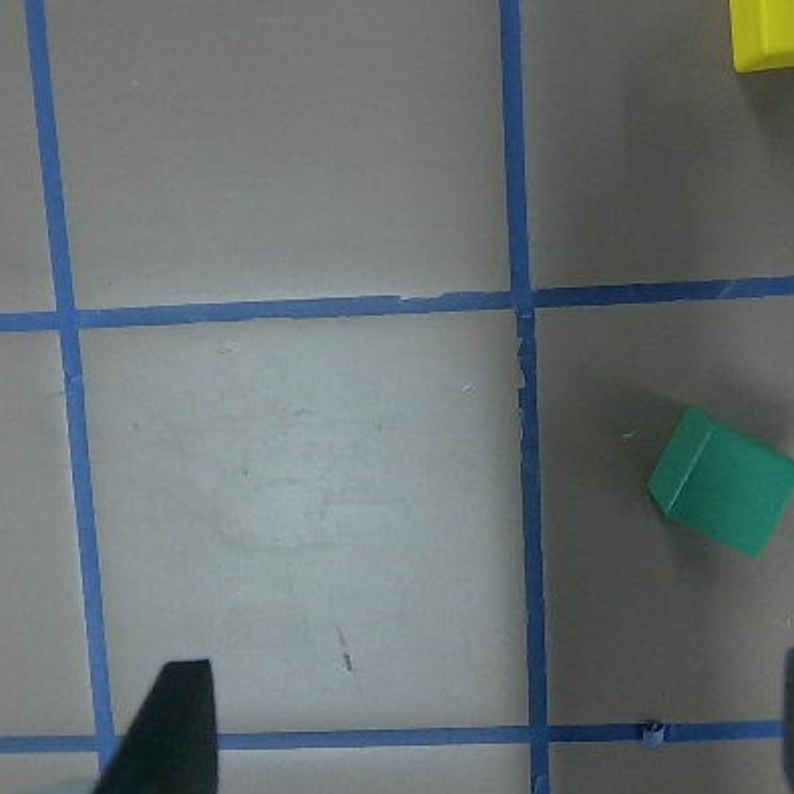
the green cube width (real) (inches): 2.5
